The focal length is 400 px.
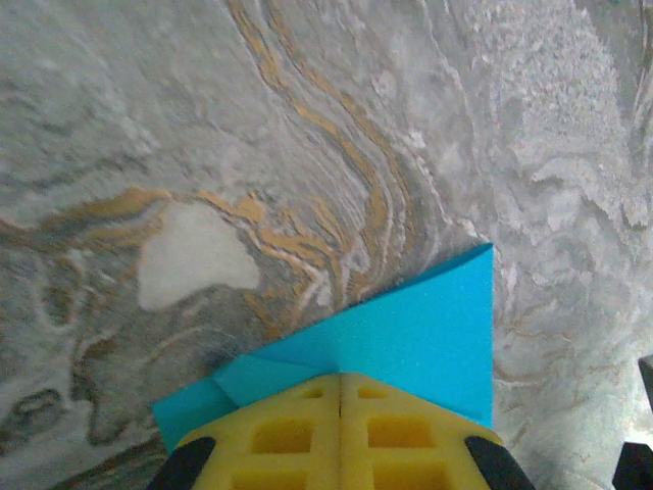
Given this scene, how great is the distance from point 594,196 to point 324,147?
0.132 meters

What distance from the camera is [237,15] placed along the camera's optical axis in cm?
6.6

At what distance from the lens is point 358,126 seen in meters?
0.085

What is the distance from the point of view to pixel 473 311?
0.398 feet

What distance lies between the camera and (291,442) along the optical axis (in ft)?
0.237

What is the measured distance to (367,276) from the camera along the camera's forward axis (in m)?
0.094

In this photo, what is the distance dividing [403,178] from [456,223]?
0.081ft

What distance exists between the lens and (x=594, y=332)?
18.5cm

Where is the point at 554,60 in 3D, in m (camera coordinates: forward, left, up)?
(0.125, -0.070, 0.058)

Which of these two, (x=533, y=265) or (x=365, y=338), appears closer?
(x=365, y=338)

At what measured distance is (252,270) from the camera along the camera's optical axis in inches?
3.01

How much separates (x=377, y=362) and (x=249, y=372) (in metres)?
0.034

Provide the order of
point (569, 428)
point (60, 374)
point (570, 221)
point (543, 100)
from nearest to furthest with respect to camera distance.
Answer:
point (60, 374), point (543, 100), point (570, 221), point (569, 428)

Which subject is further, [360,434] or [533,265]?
[533,265]

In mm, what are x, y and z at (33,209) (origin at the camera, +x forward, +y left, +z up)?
(55, 41, 5)

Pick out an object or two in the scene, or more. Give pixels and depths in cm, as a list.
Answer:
- paper [429,327]: 10.9 cm

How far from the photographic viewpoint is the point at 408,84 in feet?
0.299
